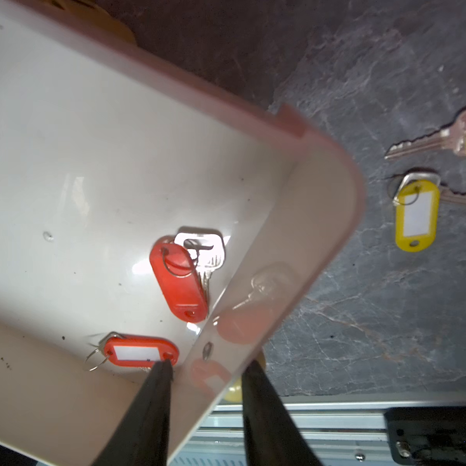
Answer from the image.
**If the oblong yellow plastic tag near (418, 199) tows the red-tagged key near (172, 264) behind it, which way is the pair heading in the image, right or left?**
Right.

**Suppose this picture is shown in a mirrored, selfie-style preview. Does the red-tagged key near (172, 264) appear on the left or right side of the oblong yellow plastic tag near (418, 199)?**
Right.

